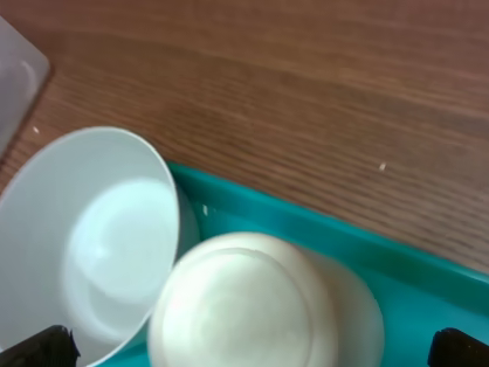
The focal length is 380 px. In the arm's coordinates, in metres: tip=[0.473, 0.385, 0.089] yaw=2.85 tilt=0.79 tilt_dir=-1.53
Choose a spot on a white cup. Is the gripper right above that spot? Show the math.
White cup: at (267, 332)
Where the gripper would land: (256, 347)
Error right in the picture ≈ 0.003 m
Error up in the picture ≈ 0.004 m
Picture right, in the arm's axes = (cos(yaw), sin(yaw)) = (cos(2.85), sin(2.85)) = (-0.958, 0.287)
Picture up, in the arm's axes = (-sin(yaw), cos(yaw)) = (-0.287, -0.958)
Move = error right × picture right + error up × picture up = 0.003 × (-0.958, 0.287) + 0.004 × (-0.287, -0.958) = (-0.004, -0.003) m
Goal = tip + move = (0.473, 0.385) + (-0.004, -0.003) = (0.469, 0.382) m
Length of the move = √((-0.004)² + (-0.003)²) = 0.005 m
Lined up (within 0.02 m)? 0.005 < 0.02, so yes
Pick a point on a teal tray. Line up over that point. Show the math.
Teal tray: at (435, 296)
Where the gripper would land: (256, 347)
Error right in the picture ≈ 0.054 m
Error up in the picture ≈ 0.018 m
Picture right, in the arm's axes = (cos(yaw), sin(yaw)) = (cos(2.85), sin(2.85)) = (-0.958, 0.287)
Picture up, in the arm's axes = (-sin(yaw), cos(yaw)) = (-0.287, -0.958)
Move = error right × picture right + error up × picture up = 0.054 × (-0.958, 0.287) + 0.018 × (-0.287, -0.958) = (-0.057, -0.002) m
Goal = tip + move = (0.473, 0.385) + (-0.057, -0.002) = (0.416, 0.383) m
Length of the move = √((-0.057)² + (-0.002)²) = 0.057 m
Lined up before moving (within 0.02 m)? 0.057 ≥ 0.02, so no
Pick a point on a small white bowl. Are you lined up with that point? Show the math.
Small white bowl: at (84, 241)
Where the gripper would land: (256, 347)
Error right in the picture ≈ -0.137 m
Error up in the picture ≈ 0.055 m
Picture right, in the arm's axes = (cos(yaw), sin(yaw)) = (cos(2.85), sin(2.85)) = (-0.958, 0.287)
Picture up, in the arm's axes = (-sin(yaw), cos(yaw)) = (-0.287, -0.958)
Move = error right × picture right + error up × picture up = -0.137 × (-0.958, 0.287) + 0.055 × (-0.287, -0.958) = (0.115, -0.092) m
Goal = tip + move = (0.473, 0.385) + (0.115, -0.092) = (0.588, 0.293) m
Length of the move = √(0.115² + (-0.092)²) = 0.147 m
Lined up (within 0.02 m)? 0.147 ≥ 0.02, so no
